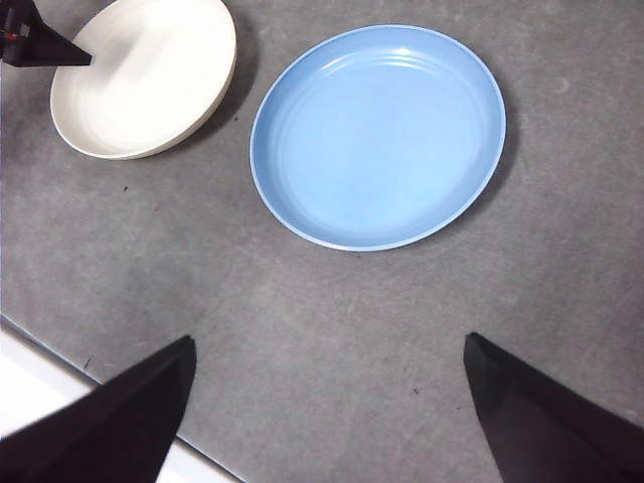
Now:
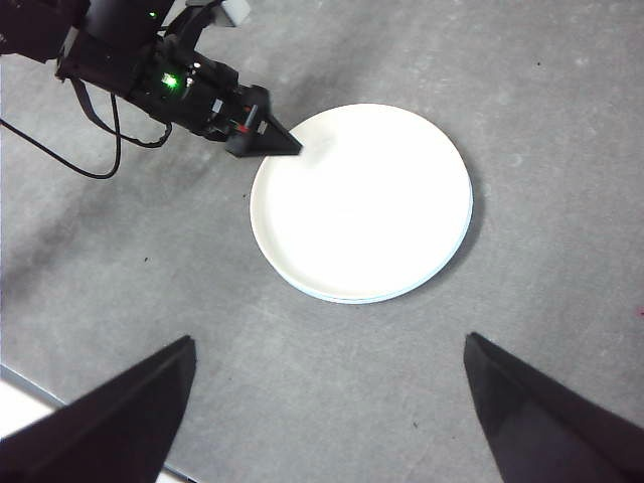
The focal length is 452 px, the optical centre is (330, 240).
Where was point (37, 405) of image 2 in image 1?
[12, 342]
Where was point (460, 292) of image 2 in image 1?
[479, 243]
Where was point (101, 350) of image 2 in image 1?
[77, 288]
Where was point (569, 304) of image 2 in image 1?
[608, 264]
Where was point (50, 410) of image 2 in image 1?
[26, 348]
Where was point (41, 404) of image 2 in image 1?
[17, 341]
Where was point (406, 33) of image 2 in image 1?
out of view
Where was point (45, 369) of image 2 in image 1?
[20, 305]
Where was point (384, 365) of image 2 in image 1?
[386, 323]
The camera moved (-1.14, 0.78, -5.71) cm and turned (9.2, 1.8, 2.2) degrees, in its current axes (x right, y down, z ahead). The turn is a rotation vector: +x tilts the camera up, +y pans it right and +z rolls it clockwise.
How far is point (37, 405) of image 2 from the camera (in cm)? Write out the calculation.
In image 1: (12, 342)
Lens distortion: small
With the camera's turn undone = (12, 342) rotated by (-9.2, -1.8, -2.2) degrees = (-22, 439)
Parallax in x = -22 − 37 = -59 px
Pixels from centre = -22 − 330 = -352 px
Depth = (focal length × move right − pixels from centre × move ahead) ÷ parallax = (452 × (-1.14) − (-352) × (-5.71)) ÷ (-59) = (-515.28 − 2009.92) ÷ (-59) = -2525.2 ÷ (-59) = 42.8 cm
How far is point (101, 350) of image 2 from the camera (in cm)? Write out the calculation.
In image 1: (77, 288)
Lens distortion: small
With the camera's turn undone = (77, 288) rotated by (-9.2, -1.8, -2.2) degrees = (53, 376)
Parallax in x = 53 − 101 = -48 px
Pixels from centre = 53 − 330 = -277 px
Depth = (focal length × move right − pixels from centre × move ahead) ÷ parallax = (452 × (-1.14) − (-277) × (-5.71)) ÷ (-48) = (-515.28 − 1581.67) ÷ (-48) = -2096.95 ÷ (-48) = 43.7 cm
